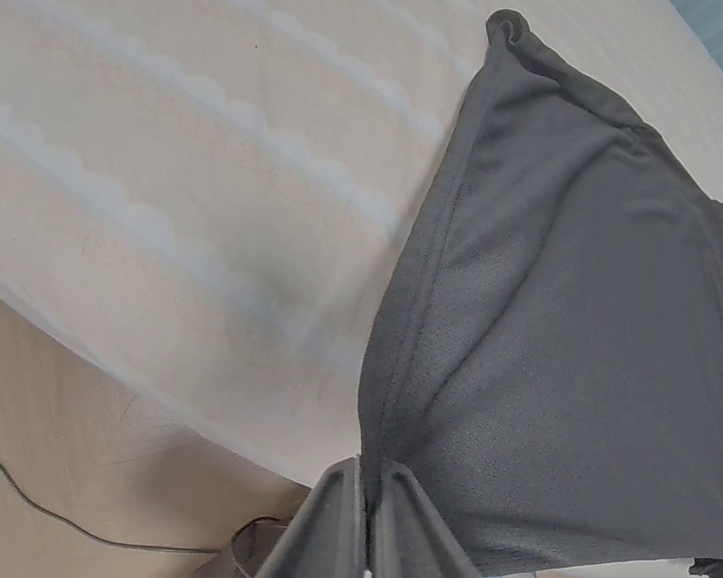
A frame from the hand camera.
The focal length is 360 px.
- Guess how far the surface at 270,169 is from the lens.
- about 0.176 meters
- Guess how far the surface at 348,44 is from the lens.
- about 0.211 meters
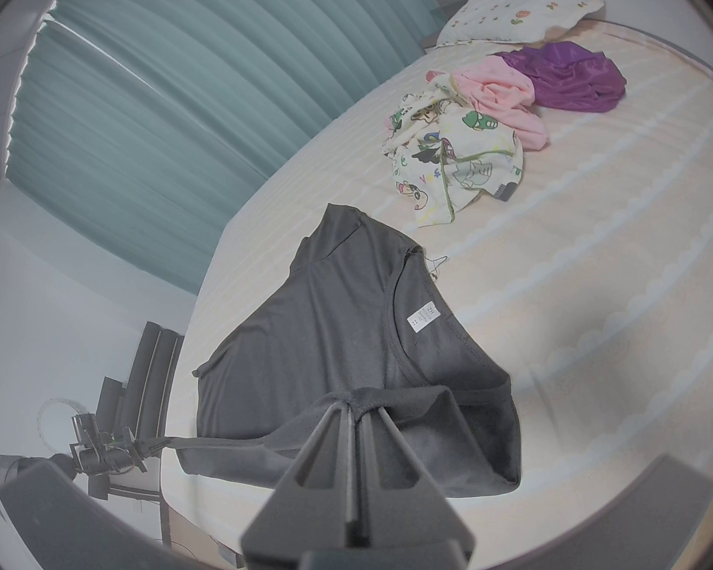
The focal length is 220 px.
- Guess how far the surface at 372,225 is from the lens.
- about 0.332 meters
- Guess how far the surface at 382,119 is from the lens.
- about 0.584 meters
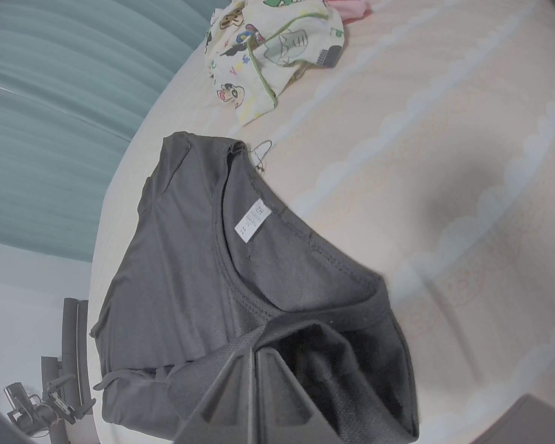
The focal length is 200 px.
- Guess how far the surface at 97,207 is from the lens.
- about 1.421 meters
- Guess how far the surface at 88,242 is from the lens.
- about 1.602 meters
